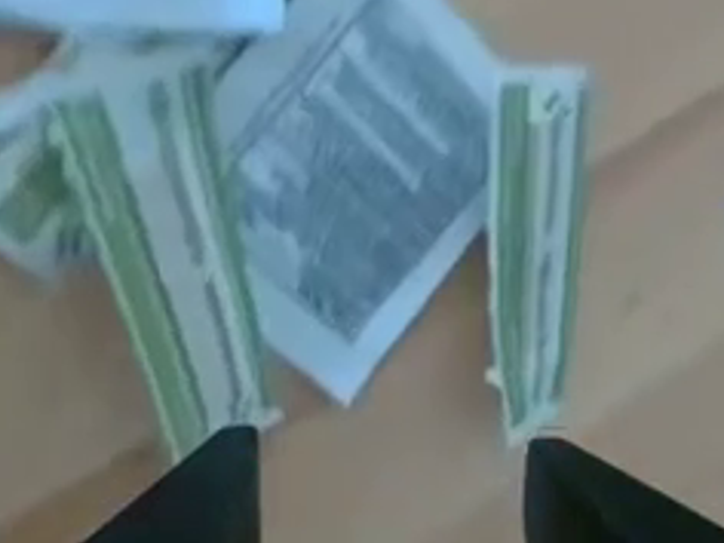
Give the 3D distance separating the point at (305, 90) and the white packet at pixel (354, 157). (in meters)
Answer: 0.013 m
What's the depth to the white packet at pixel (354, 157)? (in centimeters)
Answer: 15.0 cm
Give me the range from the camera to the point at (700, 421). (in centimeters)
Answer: 19.8 cm
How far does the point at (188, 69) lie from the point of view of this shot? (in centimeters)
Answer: 13.5 cm
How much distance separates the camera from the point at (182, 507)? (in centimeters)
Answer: 8.4 cm
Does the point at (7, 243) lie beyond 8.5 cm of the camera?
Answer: yes
